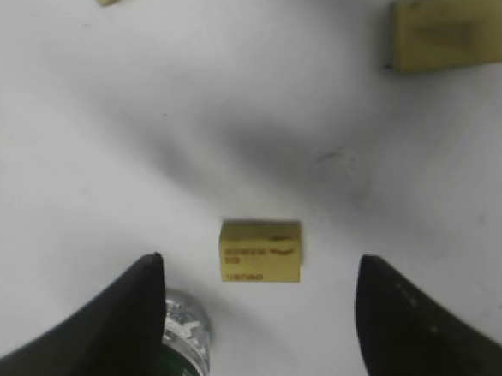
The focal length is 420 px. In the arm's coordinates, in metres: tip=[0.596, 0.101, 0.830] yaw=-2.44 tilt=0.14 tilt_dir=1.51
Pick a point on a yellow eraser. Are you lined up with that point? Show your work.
Yellow eraser: pixel (461, 29)
Spot straight below the gripper: (270, 200)
Offset right in the picture ≈ 0.054 m
Offset up in the picture ≈ 0.067 m
Picture right, in the arm's axes = (cos(yaw), sin(yaw)) = (cos(-2.44), sin(-2.44)) = (-0.764, -0.645)
Picture up, in the arm's axes = (-sin(yaw), cos(yaw)) = (0.645, -0.764)
Move = offset right × picture right + offset up × picture up = 0.054 × (-0.764, -0.645) + 0.067 × (0.645, -0.764) = (0.002, -0.086) m
Goal = tip + move = (0.596, 0.101) + (0.002, -0.086) = (0.598, 0.015) m
Distance to move = √(0.002² + (-0.086)²) = 0.086 m
Lined up (within 0.02 m)? 0.086 ≥ 0.02, so no
